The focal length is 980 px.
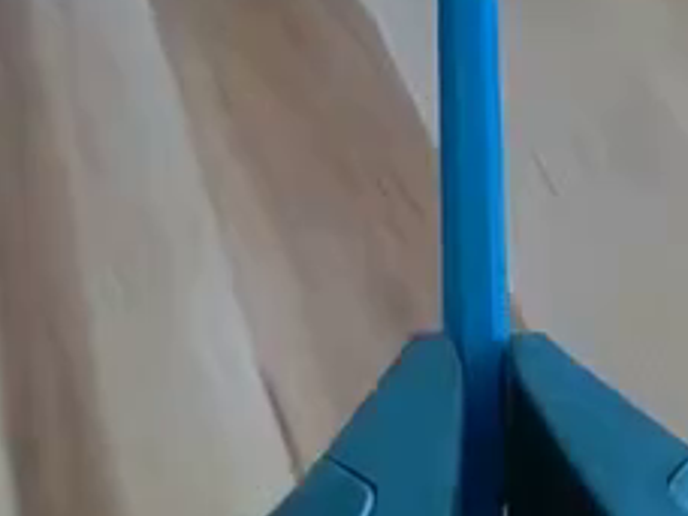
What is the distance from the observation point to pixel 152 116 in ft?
0.65

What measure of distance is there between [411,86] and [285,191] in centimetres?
3.3

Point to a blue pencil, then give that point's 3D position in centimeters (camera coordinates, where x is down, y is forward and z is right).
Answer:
(463,25), at (-2.6, 10.7, 1.3)

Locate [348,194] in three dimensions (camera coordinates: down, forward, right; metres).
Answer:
(-0.012, 0.180, 0.001)

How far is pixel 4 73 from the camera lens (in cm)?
21.3

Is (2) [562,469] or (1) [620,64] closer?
(2) [562,469]

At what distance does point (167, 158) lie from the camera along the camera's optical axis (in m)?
0.19

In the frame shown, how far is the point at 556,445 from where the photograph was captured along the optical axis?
0.08 meters

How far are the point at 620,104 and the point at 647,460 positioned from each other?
118mm

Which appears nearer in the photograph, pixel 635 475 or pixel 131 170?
pixel 635 475

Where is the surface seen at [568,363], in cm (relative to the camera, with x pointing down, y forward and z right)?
(1.0, 9.6, 2.2)

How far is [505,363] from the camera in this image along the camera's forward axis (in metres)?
0.10

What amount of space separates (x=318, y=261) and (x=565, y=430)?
3.85 inches

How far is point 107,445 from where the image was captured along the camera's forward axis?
0.16 m

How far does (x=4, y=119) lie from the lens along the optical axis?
0.21 metres

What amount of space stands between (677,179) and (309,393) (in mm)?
74

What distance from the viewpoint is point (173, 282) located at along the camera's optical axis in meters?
0.18

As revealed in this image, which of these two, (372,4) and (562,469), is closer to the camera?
(562,469)
